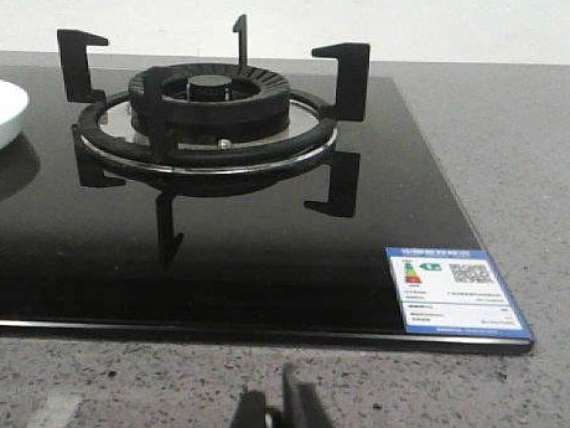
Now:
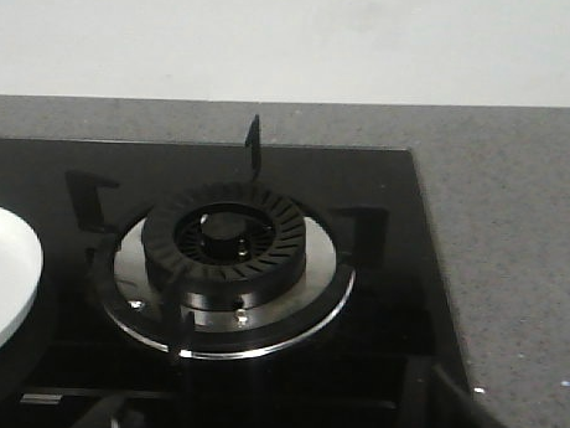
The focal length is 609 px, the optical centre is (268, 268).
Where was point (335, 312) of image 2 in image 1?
[319, 150]
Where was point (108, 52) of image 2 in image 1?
[105, 6]
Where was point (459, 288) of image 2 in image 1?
[440, 148]
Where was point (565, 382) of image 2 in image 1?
[548, 196]
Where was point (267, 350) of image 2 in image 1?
[249, 168]
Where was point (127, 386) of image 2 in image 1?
[106, 188]
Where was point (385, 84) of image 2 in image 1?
[367, 40]
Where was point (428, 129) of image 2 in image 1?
[408, 71]
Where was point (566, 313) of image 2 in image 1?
[547, 160]
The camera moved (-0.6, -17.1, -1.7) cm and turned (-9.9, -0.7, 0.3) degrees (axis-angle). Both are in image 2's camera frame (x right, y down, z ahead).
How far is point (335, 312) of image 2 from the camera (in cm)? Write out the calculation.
In image 1: (319, 150)
Lens distortion: small
Without the rotation = (319, 150) rotated by (9.9, 0.7, -0.3) degrees = (328, 35)
Shift in y = 35 − 312 = -277 px
Pixels from centre = 35 − 268 = -233 px
Depth = (focal length × move down − pixels from centre × move ahead) / shift = (609 × (-17.1) − (-233) × (-1.7)) / (-277) = (-10413.9 − 396.1) / (-277) = -10810 / (-277) = 39.0 cm
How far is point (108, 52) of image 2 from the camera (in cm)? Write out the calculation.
In image 1: (105, 6)
Lens distortion: small
Without the rotation = (105, 6) rotated by (9.9, 0.7, -0.3) degrees = (96, -128)
Shift in y = -128 − 52 = -180 px
Pixels from centre = -128 − 268 = -396 px
Depth = (focal length × move down − pixels from centre × move ahead) / shift = (609 × (-17.1) − (-396) × (-1.7)) / (-180) = (-10413.9 − 673.2) / (-180) = -11087.1 / (-180) = 61.6 cm
